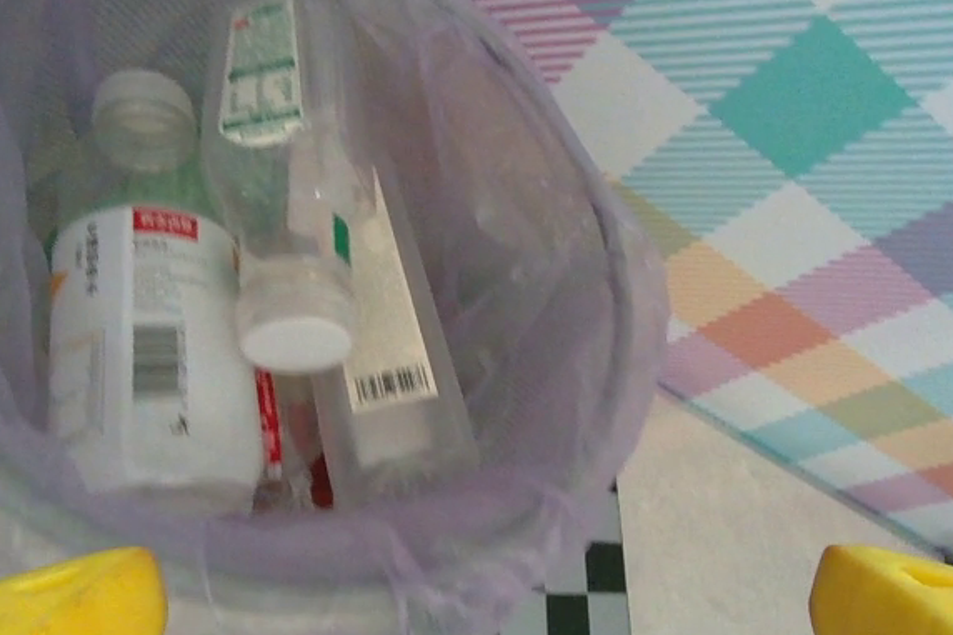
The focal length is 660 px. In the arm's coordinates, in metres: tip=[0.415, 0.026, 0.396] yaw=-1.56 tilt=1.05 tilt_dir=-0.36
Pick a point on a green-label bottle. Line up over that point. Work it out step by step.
Green-label bottle: at (284, 185)
Where the gripper would land: (287, 627)
Gap right in the image ≈ -0.014 m
Gap up in the image ≈ 0.150 m
Image right, in the arm's axes = (cos(yaw), sin(yaw)) = (cos(-1.56), sin(-1.56)) = (0.011, -1.000)
Image up, in the arm's axes = (-sin(yaw), cos(yaw)) = (1.000, 0.011)
Move = gap right × image right + gap up × image up = -0.014 × (0.011, -1.000) + 0.150 × (1.000, 0.011) = (0.150, 0.016) m
Target = tip + move = (0.415, 0.026) + (0.150, 0.016) = (0.565, 0.042) m
Distance to move = √(0.150² + 0.016²) = 0.151 m
Lined up already (within 0.02 m)? 0.151 ≥ 0.02, so no
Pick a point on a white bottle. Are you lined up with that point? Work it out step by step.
White bottle: at (142, 350)
Where the gripper would land: (287, 627)
Gap right in the image ≈ -0.046 m
Gap up in the image ≈ 0.082 m
Image right, in the arm's axes = (cos(yaw), sin(yaw)) = (cos(-1.56), sin(-1.56)) = (0.011, -1.000)
Image up, in the arm's axes = (-sin(yaw), cos(yaw)) = (1.000, 0.011)
Move = gap right × image right + gap up × image up = -0.046 × (0.011, -1.000) + 0.082 × (1.000, 0.011) = (0.081, 0.047) m
Target = tip + move = (0.415, 0.026) + (0.081, 0.047) = (0.496, 0.073) m
Distance to move = √(0.081² + 0.047²) = 0.094 m
Lined up (within 0.02 m)? 0.094 ≥ 0.02, so no
